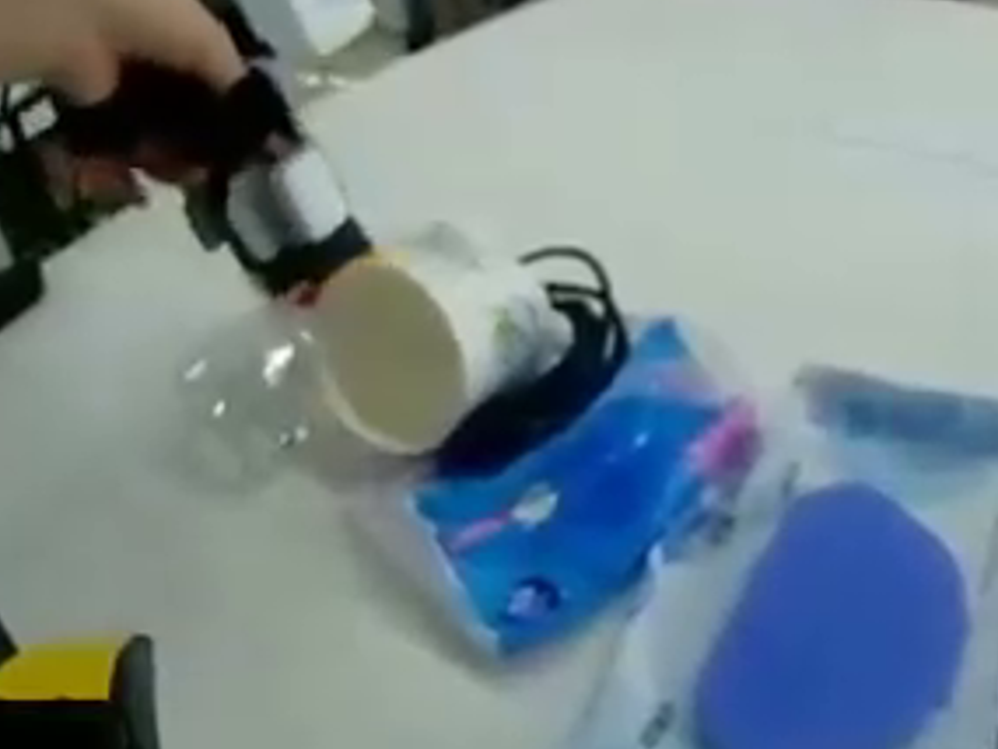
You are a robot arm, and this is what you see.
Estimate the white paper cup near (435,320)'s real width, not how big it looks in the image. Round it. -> Best guess: 9 cm.
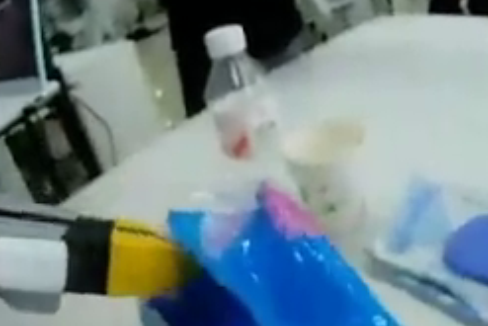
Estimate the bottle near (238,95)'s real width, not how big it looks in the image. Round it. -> Best guess: 5 cm.
